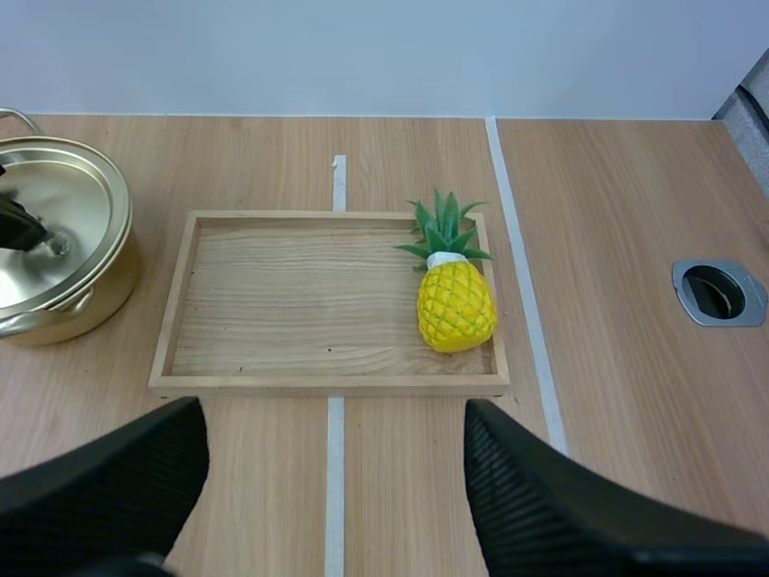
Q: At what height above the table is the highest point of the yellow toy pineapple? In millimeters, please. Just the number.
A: 70
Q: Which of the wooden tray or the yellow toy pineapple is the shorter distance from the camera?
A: yellow toy pineapple
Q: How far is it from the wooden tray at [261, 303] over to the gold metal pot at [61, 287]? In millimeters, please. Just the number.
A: 136
